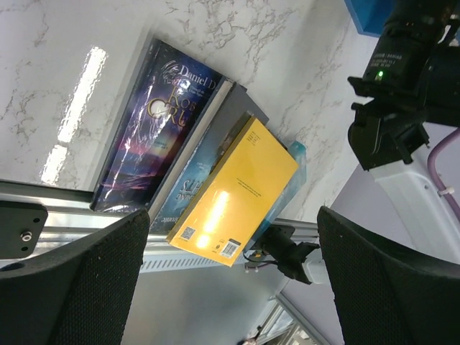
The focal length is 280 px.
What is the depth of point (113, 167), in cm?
33.3
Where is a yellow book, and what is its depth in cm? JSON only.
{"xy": [219, 222], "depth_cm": 43.3}
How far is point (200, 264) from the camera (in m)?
0.583
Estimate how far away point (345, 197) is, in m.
0.896
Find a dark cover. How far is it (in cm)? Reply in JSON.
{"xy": [175, 85], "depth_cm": 32.9}
